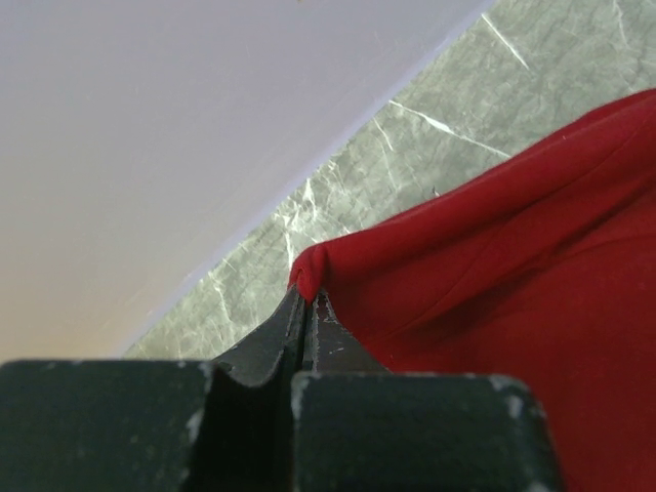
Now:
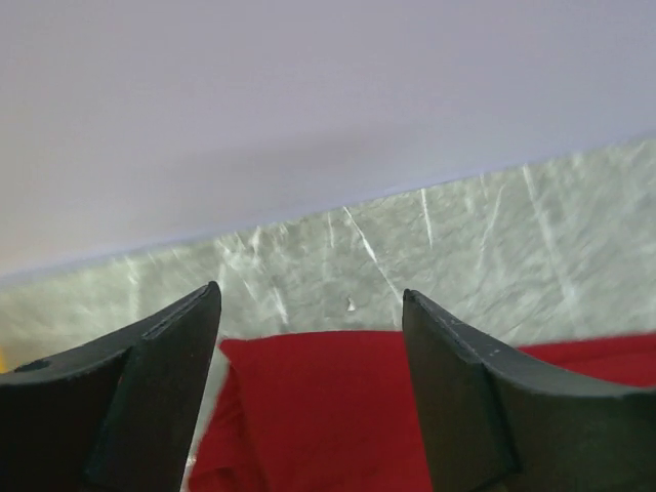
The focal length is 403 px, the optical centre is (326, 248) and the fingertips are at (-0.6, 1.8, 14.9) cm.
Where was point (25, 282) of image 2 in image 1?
[150, 328]
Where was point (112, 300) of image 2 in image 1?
[208, 314]
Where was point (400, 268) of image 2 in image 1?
[490, 120]
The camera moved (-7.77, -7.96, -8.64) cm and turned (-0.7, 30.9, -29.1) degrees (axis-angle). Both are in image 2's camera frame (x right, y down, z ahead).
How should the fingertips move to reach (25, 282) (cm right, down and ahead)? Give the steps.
Match in image 1: (150, 328)
Lens distortion: small
Without the rotation = (150, 328) rotated by (0.7, -30.9, 29.1) degrees = (-260, 139)
Shift in x = -260 - 25 = -285 px
Pixels from centre = -260 - 326 = -586 px
Depth = (focal length * move right - pixels from centre * move ahead) / shift = (403 * (-7.77) - (-586) * (-8.64)) / (-285) = (-3131.31 - 5063.04) / (-285) = -8194.35 / (-285) = 28.8 cm
Right of the camera ~ -21.9 cm
Down from the camera ~ 2.4 cm
From the fingertips = (right, down, depth) - fingertips = (-21.9, 2.4, 28.8) - (-0.6, 1.8, 14.9) = (-21.3, 0.6, 13.9) cm
Between the fingers? no
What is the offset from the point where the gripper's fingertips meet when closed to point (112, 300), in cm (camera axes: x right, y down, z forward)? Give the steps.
Match in image 1: (208, 314)
Lens distortion: small
Without the rotation = (208, 314) rotated by (0.7, -30.9, 29.1) degrees = (-126, 171)
Shift in x = -126 - 112 = -238 px
Pixels from centre = -126 - 326 = -452 px
Depth = (focal length * move right - pixels from centre * move ahead) / shift = (403 * (-7.77) - (-452) * (-8.64)) / (-238) = (-3131.31 - 3905.28) / (-238) = -7036.59 / (-238) = 29.6 cm
Right of the camera ~ -15.9 cm
Down from the camera ~ 3.9 cm
From the fingertips = (right, down, depth) - fingertips = (-15.9, 3.9, 29.6) - (-0.6, 1.8, 14.9) = (-15.3, 2.1, 14.7) cm
Between the fingers? no
